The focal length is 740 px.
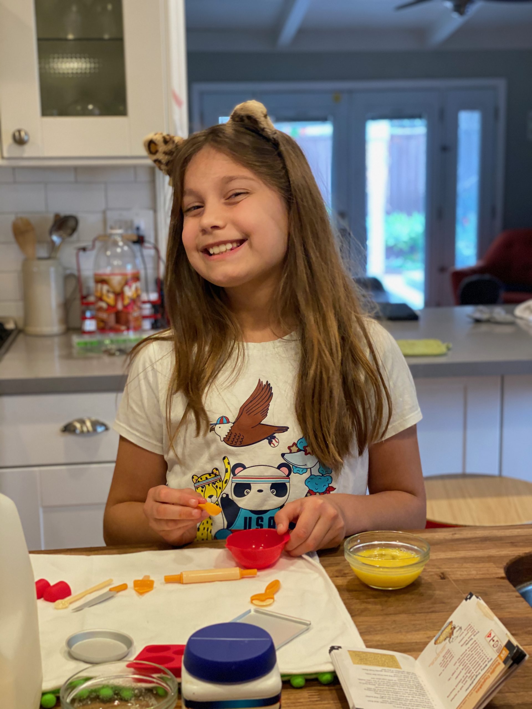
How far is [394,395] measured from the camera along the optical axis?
1.17 meters

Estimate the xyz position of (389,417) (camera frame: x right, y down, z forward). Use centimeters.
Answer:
(19, 10, 115)

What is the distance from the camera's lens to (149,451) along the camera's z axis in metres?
1.17

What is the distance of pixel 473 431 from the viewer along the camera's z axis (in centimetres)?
222

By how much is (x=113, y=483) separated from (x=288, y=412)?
30cm

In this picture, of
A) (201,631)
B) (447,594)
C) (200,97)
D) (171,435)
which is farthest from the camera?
(200,97)

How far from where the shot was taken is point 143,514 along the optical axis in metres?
1.07

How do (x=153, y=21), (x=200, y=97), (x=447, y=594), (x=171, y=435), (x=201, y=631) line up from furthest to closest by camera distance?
1. (x=200, y=97)
2. (x=153, y=21)
3. (x=171, y=435)
4. (x=447, y=594)
5. (x=201, y=631)

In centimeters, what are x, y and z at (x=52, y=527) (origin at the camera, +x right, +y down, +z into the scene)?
(-59, 47, 202)

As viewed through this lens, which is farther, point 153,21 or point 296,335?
point 153,21

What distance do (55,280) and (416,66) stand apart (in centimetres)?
599

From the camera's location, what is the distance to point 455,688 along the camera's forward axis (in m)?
0.61

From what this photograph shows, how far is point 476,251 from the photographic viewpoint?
25.1 ft

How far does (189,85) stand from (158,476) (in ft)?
21.7

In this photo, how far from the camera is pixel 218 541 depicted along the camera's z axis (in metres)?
0.96

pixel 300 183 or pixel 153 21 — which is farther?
pixel 153 21

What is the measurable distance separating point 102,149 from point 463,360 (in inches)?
48.9

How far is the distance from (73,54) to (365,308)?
1.39 meters

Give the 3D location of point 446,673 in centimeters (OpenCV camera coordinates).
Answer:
(15, 27, 63)

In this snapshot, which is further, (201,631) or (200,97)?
(200,97)

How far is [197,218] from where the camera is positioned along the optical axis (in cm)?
112

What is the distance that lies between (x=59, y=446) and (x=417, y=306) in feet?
20.6

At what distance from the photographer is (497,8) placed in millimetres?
6426
